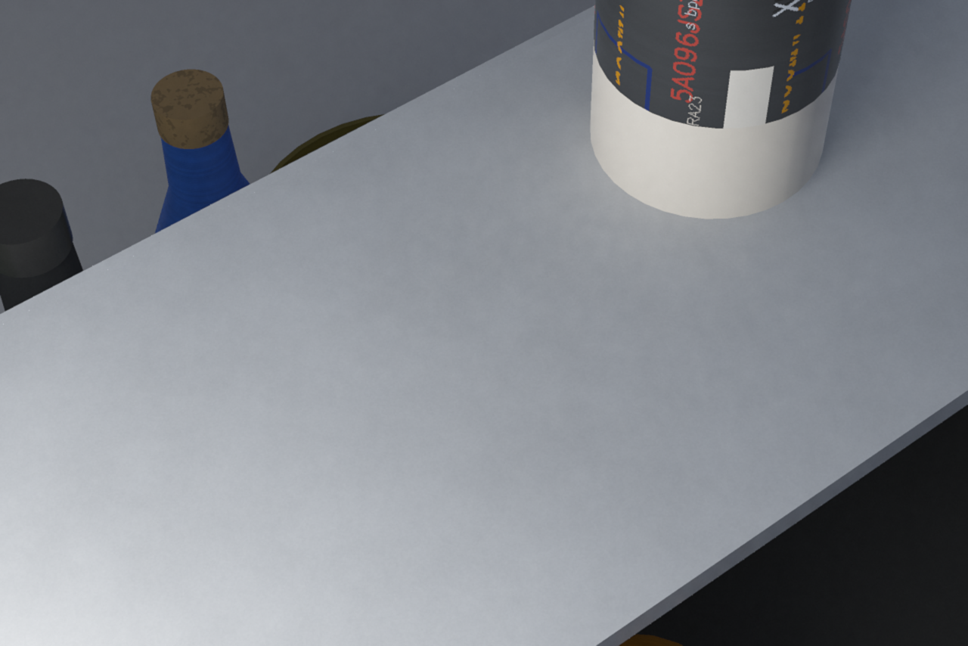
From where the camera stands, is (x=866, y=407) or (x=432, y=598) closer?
(x=432, y=598)

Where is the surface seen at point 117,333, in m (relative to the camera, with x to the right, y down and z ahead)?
(-0.110, 0.003, 0.525)

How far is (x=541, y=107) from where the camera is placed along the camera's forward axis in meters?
0.582

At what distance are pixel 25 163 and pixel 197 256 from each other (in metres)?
0.515

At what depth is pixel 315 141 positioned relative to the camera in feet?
3.139

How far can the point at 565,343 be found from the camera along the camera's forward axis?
0.519 metres

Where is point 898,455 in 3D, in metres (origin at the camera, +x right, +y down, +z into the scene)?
(0.146, 0.047, 0.615)

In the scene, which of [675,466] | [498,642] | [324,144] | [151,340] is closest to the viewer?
[498,642]

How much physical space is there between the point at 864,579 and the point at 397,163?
20.8cm

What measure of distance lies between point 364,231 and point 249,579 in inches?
5.00

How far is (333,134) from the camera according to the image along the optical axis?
96.2 cm

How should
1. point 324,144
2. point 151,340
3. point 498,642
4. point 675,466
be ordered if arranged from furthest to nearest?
point 324,144, point 151,340, point 675,466, point 498,642

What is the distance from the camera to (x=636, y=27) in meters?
0.503

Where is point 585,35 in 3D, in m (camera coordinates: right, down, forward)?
(0.035, -0.099, 0.603)

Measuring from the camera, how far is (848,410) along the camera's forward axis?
502mm

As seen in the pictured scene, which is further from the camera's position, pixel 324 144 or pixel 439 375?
pixel 324 144

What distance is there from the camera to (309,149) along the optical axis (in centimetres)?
95.7

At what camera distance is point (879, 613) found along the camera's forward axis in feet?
1.890

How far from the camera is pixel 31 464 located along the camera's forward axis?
496mm

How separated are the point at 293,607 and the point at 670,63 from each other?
0.187 metres

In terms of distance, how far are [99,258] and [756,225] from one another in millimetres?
522

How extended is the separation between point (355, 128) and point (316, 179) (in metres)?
0.408

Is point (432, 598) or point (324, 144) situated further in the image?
point (324, 144)
